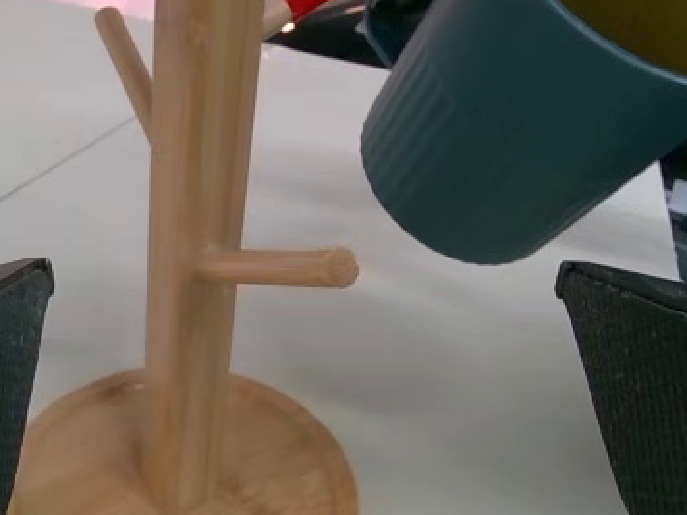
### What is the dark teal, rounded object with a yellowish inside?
It is a mug.

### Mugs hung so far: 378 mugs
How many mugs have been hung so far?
378 mugs

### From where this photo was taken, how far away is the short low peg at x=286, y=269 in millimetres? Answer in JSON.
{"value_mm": 172}

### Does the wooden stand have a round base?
Yes, its base is round.

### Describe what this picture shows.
A wooden stand with pegs and a round base is on a white surface, with a tilted dark teal mug near it and two black gripper fingers at the sides.

